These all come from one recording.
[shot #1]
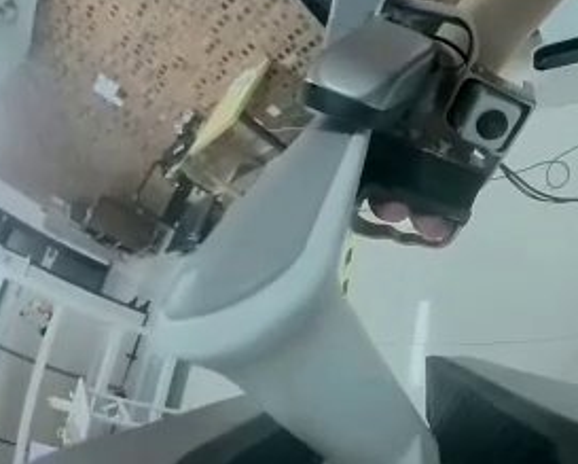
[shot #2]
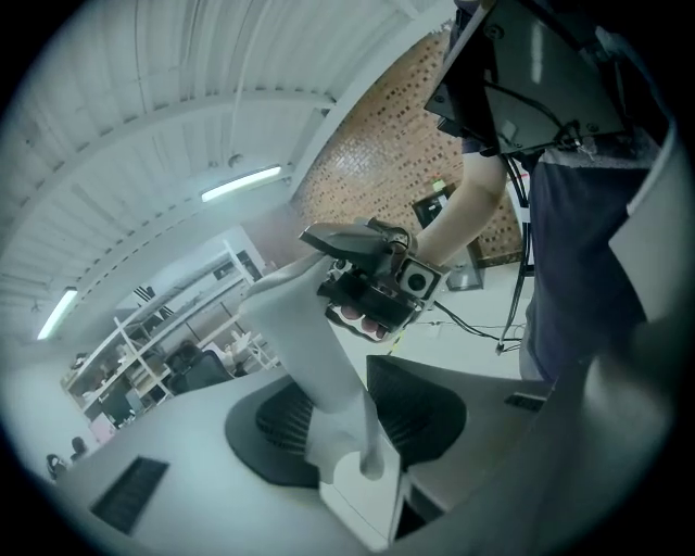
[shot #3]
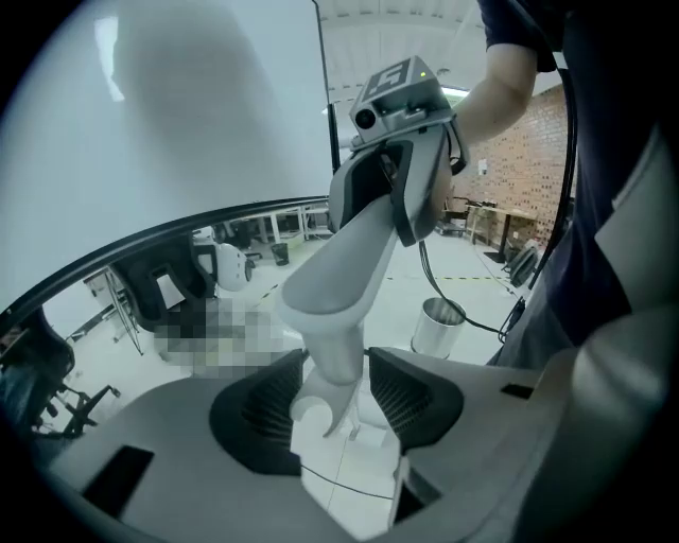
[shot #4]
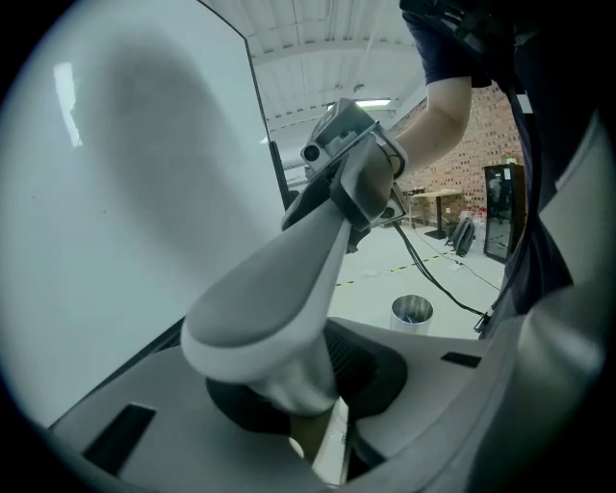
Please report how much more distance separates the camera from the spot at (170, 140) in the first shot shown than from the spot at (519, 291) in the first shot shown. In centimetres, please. approximately 238 cm
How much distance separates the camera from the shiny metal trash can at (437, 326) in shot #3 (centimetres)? approximately 66 cm
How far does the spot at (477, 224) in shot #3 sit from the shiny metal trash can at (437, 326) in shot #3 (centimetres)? approximately 330 cm
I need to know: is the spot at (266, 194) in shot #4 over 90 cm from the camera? no
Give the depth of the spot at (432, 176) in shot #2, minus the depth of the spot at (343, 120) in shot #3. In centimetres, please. -121 cm
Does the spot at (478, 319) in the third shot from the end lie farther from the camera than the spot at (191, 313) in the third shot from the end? no
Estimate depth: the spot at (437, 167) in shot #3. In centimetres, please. approximately 9 cm
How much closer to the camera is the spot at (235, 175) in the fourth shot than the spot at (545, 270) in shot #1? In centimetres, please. 60 cm
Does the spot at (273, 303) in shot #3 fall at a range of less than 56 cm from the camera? no
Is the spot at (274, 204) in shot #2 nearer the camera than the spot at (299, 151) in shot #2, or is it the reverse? the spot at (299, 151) in shot #2
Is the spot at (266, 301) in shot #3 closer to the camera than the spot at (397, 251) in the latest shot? yes
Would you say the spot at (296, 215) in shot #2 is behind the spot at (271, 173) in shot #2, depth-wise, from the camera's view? yes
